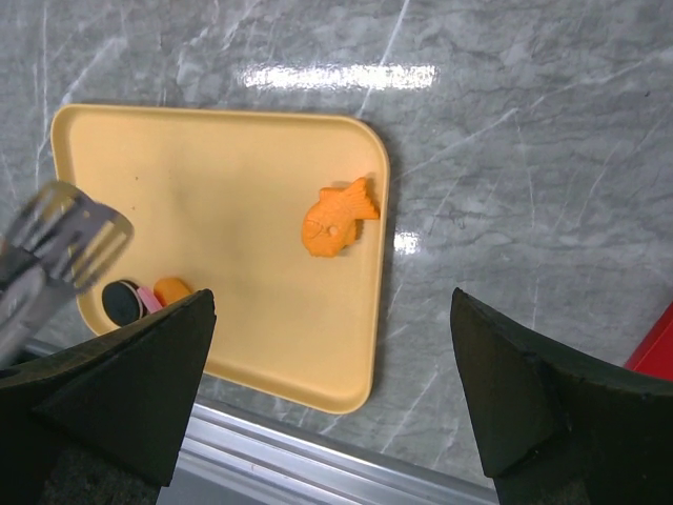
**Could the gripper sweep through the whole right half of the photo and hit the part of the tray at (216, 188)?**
No

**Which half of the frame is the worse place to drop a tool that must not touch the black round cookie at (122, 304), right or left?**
Left

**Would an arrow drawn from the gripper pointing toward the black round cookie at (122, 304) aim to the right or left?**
Left

